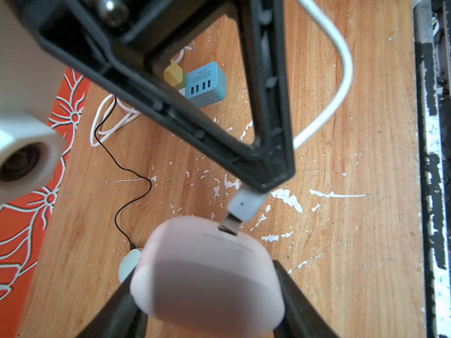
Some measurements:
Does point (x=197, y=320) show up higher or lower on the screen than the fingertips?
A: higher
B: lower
B
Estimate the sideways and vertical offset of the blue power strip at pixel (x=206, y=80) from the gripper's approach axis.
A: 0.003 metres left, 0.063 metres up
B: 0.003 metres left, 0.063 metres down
A
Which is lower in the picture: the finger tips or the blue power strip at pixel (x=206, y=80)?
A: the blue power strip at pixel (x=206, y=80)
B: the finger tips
B
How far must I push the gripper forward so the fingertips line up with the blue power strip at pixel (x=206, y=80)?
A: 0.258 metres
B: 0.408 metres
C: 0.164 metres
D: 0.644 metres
A
